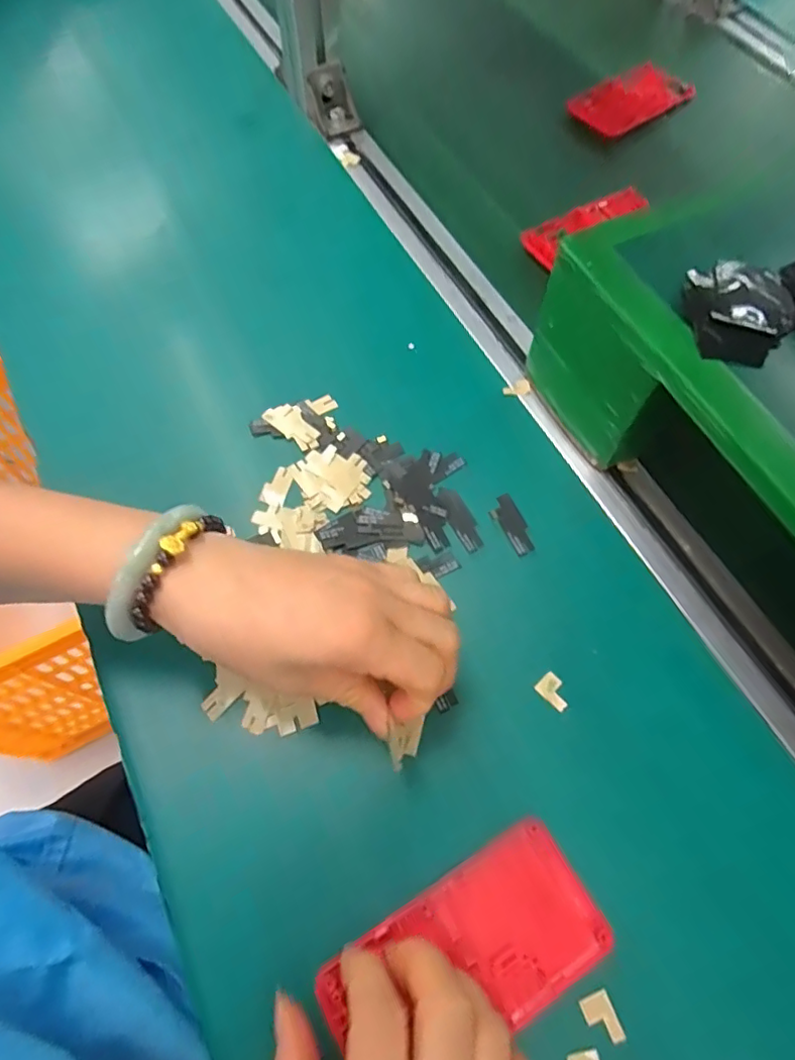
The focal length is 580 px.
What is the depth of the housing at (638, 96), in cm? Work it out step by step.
Opposite edges: (566, 111), (695, 92)
True span ≈ 12.0 cm
Span in the image = sqrt((695 - 566)^2 + (111 - 92)^2) = 130 px
Depth = focal length * true span / span in the image = 580 * 12.0 / 130 = 53.5 cm
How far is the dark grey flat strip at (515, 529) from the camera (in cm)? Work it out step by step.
Opposite edges: (496, 498), (531, 553)
True span ≈ 3.9 cm
Span in the image = sqrt((531 - 496)^2 + (553 - 498)^2) = 65 px
Depth = focal length * true span / span in the image = 580 * 3.9 / 65 = 34.8 cm
